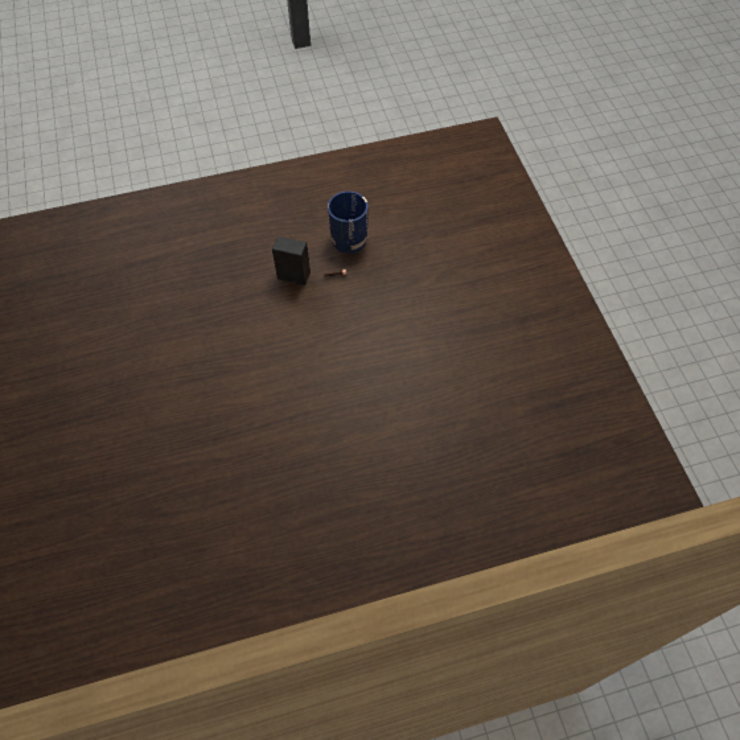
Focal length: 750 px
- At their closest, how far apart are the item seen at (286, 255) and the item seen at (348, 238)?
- 0.049 metres
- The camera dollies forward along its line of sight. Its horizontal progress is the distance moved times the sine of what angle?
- 30 deg
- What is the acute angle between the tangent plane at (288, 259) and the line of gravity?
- 1 deg
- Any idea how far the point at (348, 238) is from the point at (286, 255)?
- 0.091 metres
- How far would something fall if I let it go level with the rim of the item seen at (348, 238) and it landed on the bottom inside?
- 0.057 metres
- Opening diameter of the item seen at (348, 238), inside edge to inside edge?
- 0.047 metres
